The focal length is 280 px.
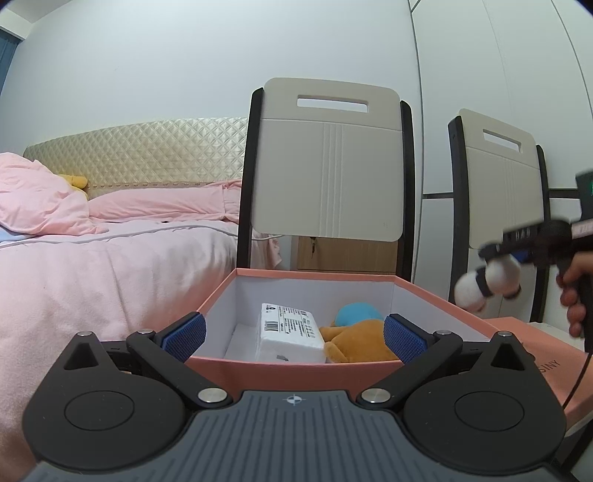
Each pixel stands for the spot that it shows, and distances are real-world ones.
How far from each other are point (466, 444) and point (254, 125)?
57.1cm

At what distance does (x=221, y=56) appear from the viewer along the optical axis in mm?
1250

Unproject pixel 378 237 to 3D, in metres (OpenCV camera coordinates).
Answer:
(0.162, -0.023, 0.522)

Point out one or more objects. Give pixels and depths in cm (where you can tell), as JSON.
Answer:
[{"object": "orange plush", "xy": [359, 343], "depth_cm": 32.4}, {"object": "pink bed", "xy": [92, 259], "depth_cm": 22.3}, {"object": "salmon-pink open box", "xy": [296, 370], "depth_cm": 15.2}, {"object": "white labelled packet", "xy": [289, 333], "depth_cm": 34.5}, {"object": "panda plush", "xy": [485, 284]}, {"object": "blue plush", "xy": [358, 314], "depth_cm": 43.1}]

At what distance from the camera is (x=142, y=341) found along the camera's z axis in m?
0.085

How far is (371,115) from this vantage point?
51.6 cm

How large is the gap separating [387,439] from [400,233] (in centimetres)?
51.7

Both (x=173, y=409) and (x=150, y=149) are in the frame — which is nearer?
(x=173, y=409)

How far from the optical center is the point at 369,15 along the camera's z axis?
4.058ft

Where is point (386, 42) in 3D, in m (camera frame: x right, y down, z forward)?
(0.555, -1.246, 1.264)

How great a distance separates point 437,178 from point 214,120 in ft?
3.746

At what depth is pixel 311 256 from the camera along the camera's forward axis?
0.942 meters

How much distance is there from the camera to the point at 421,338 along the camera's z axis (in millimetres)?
96

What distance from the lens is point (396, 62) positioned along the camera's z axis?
1.283 metres

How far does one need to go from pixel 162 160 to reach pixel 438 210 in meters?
1.377

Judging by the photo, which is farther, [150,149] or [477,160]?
[150,149]

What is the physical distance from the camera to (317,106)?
53.1 cm

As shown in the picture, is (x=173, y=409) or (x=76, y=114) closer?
(x=173, y=409)
